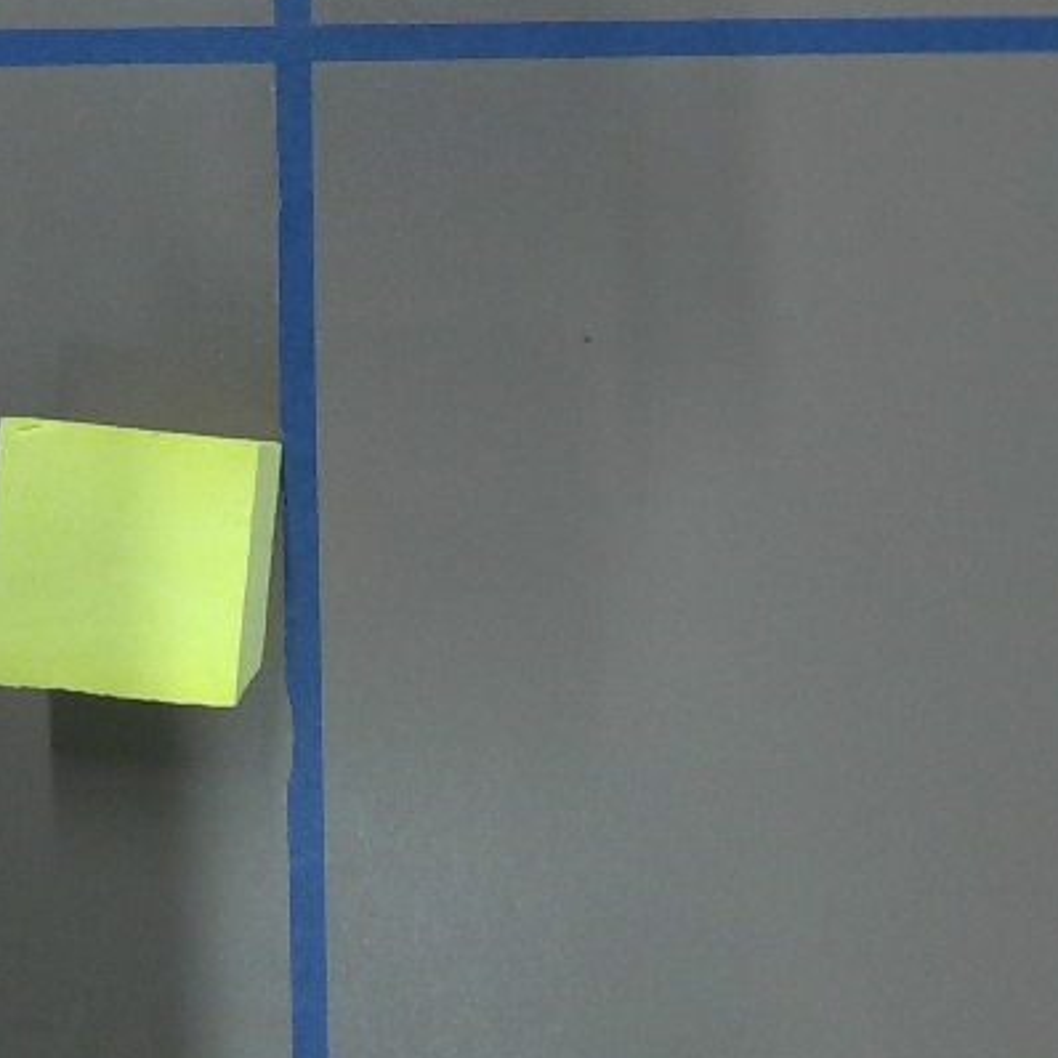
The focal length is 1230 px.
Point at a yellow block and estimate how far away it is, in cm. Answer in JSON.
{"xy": [128, 562], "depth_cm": 28.3}
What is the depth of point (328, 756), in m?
0.346
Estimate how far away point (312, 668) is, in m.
0.346
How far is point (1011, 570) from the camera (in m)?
0.348
